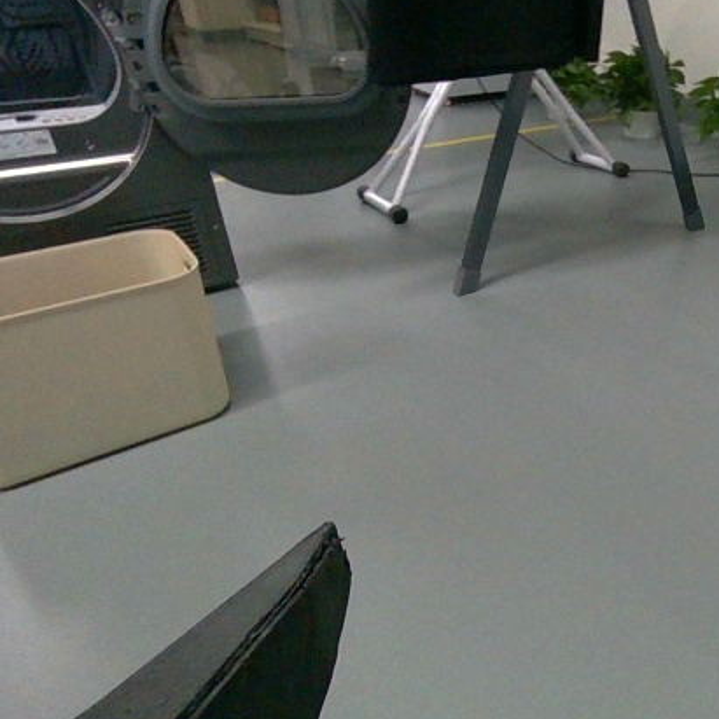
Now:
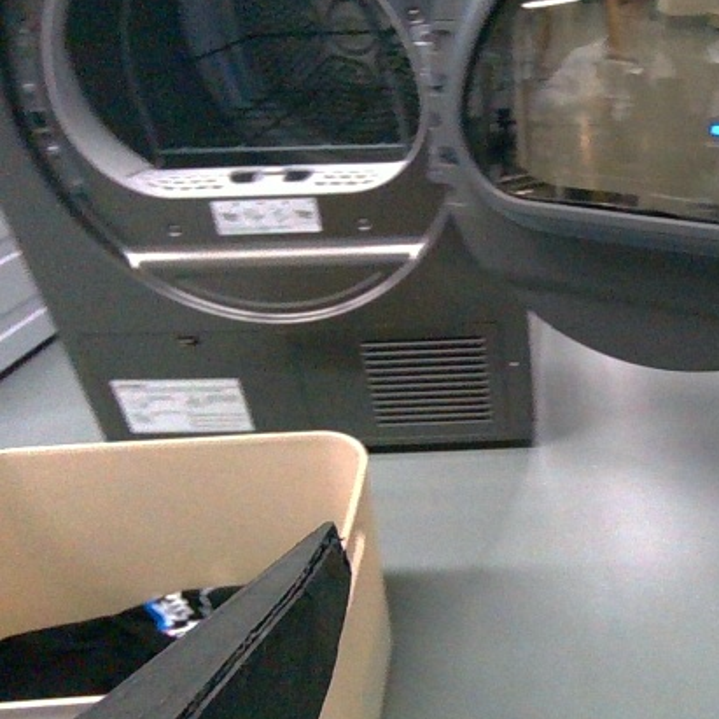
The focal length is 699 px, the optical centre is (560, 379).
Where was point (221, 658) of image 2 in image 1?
on the gripper
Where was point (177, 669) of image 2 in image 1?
on the gripper
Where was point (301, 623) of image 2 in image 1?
on the gripper
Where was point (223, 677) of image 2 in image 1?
on the gripper
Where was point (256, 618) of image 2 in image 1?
on the gripper
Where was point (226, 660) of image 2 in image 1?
on the gripper
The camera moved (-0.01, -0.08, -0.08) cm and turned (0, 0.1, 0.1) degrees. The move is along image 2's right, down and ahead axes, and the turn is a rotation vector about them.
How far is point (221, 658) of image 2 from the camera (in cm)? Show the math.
Match in image 1: it moves with the camera, so can't triangulate
Depth by eye ≈ 7.2 cm
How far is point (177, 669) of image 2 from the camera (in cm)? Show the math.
Match in image 1: it moves with the camera, so can't triangulate
Depth by eye ≈ 7.0 cm
